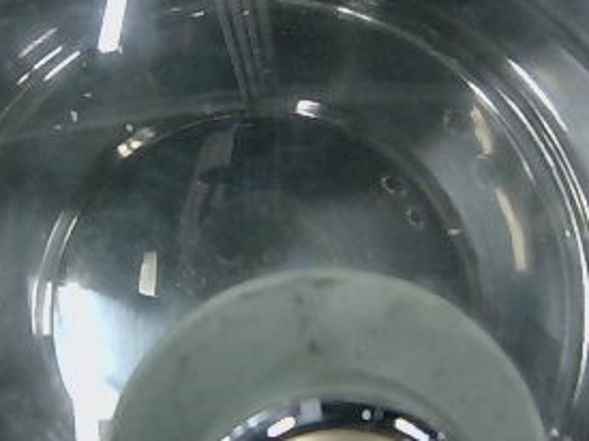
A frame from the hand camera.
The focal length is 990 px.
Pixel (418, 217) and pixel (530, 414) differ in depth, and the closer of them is pixel (530, 414).
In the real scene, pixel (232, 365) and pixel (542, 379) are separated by 142 millimetres, point to point.
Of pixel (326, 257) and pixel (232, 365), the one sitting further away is pixel (326, 257).
